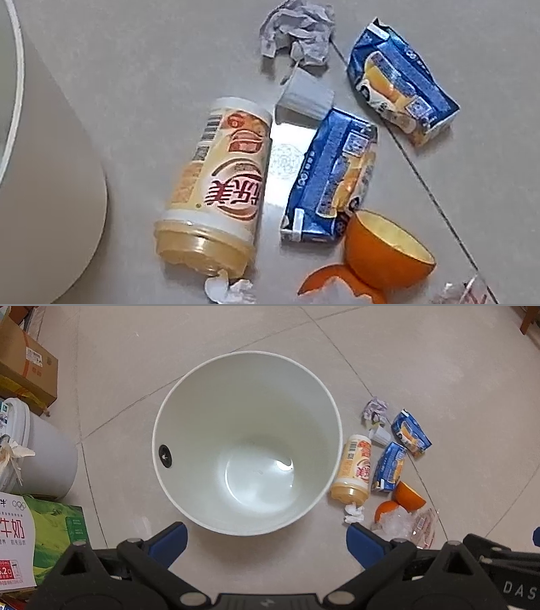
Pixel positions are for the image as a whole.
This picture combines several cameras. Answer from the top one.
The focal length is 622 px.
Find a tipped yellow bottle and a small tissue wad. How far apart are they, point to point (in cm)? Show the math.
Tipped yellow bottle: pixel (219, 190), depth ≈ 50.1 cm
Small tissue wad: pixel (229, 302), depth ≈ 52.2 cm
Gap across the image ≈ 9.6 cm
Depth gap = 52.2 − 50.1 = 2.1 cm
Straight-line distance = √(gap across the image² + depth gap²) = √(9.6² + 2.1²) = 9.8 cm
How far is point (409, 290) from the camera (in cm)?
54.7
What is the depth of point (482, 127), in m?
0.59
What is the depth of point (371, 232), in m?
0.51
